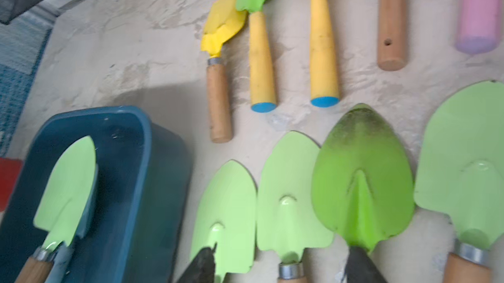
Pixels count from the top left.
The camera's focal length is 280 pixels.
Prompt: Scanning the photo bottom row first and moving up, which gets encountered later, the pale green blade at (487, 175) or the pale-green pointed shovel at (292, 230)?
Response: the pale green blade

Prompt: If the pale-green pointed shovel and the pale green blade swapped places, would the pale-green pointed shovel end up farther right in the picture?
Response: yes

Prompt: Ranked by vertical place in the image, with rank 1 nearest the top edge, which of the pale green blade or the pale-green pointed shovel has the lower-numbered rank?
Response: the pale green blade

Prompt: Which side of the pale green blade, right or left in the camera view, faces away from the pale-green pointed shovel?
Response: right

